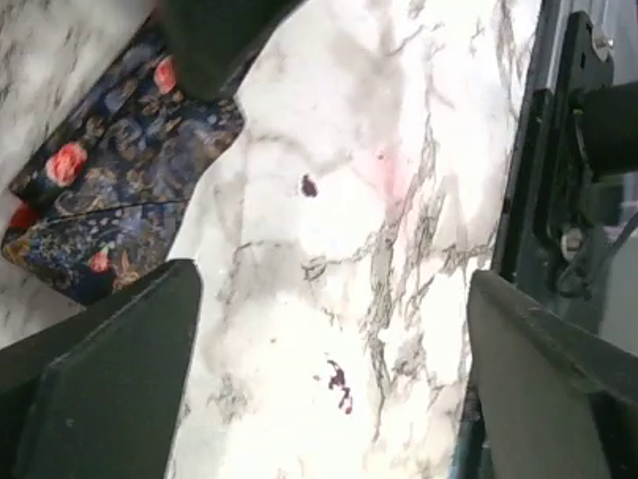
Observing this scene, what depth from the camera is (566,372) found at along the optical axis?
0.268ft

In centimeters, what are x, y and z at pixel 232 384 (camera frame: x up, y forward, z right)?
(-5.1, 22.0, -3.0)

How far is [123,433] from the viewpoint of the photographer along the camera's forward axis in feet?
0.340

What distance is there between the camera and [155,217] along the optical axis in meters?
0.185

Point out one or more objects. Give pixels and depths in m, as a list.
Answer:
- bare table (362, 138): 0.278 m

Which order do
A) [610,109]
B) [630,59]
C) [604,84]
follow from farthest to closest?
[630,59] → [604,84] → [610,109]

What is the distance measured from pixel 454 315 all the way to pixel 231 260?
143 millimetres

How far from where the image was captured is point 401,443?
283 mm

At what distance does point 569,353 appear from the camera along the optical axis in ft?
0.290

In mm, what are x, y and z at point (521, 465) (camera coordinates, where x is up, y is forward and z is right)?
(-35, 96, 32)

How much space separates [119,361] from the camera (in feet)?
0.328

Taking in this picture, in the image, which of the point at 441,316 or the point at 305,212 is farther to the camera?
the point at 441,316

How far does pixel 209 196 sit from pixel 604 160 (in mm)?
305

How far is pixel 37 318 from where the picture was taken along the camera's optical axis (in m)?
0.176

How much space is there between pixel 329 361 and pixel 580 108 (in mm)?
279

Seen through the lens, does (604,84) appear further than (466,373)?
Yes

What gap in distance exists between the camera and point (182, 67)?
7.47 inches

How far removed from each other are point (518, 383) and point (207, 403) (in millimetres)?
138
